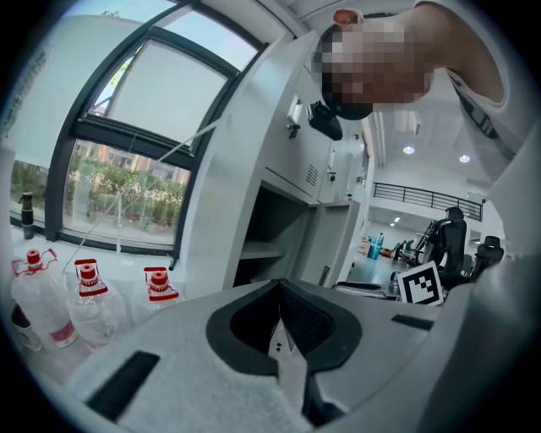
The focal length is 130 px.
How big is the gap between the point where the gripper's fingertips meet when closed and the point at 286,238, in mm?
424

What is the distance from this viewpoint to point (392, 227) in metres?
4.613

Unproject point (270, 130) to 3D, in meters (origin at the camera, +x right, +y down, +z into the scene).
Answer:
(-0.008, -0.206, 0.273)

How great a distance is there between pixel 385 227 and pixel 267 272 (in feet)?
22.258

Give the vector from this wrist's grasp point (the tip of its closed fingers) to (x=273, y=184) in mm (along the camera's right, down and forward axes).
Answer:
(-8, -134, 208)

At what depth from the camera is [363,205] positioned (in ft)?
3.457

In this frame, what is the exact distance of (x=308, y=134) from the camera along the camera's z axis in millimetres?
372

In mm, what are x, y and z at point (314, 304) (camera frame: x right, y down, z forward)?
(24, 51, 64)

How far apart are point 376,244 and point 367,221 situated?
6.942 ft

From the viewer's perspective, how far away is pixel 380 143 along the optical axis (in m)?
3.878

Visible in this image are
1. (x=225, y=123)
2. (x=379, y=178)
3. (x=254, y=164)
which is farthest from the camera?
(x=379, y=178)

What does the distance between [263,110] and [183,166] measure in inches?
26.28

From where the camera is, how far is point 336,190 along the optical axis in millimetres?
626

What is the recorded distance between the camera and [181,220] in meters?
0.725

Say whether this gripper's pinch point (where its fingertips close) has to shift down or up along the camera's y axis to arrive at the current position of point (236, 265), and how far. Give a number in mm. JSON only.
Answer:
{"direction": "down", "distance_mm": 63}

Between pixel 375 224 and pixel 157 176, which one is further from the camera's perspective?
pixel 375 224

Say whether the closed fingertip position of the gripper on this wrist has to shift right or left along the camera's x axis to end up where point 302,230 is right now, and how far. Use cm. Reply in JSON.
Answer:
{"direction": "right", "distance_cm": 10.2}

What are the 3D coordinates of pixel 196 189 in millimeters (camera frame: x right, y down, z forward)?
(-454, -164, 683)

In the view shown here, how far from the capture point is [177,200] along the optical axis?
74.6cm

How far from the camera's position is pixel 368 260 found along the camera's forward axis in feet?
10.450

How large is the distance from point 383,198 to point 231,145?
21.781ft

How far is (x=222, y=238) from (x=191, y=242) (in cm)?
34.7

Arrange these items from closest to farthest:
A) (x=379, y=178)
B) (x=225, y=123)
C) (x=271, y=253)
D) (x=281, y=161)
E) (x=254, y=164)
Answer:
(x=254, y=164), (x=281, y=161), (x=271, y=253), (x=225, y=123), (x=379, y=178)

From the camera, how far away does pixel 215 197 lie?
15.71 inches

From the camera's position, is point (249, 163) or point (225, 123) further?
point (225, 123)

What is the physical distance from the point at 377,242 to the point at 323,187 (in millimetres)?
4652

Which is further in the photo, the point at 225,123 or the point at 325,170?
the point at 225,123
